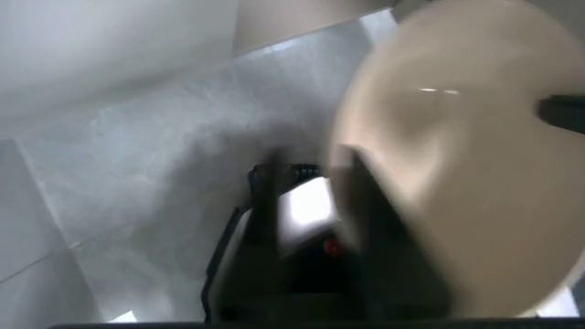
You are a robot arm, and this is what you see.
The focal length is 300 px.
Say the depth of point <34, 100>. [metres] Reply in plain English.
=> Measured from the camera, point <34, 100> is 0.380 m away.
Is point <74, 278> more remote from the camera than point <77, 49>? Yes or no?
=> yes
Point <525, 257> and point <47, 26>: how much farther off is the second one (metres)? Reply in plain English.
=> How much farther point <47, 26> is than point <525, 257> from the camera: 0.107 m.
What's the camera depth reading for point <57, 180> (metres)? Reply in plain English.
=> Point <57, 180> appears at a camera distance of 0.592 m.
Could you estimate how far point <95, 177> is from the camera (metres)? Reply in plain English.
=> Point <95, 177> lies at roughly 0.613 m from the camera.
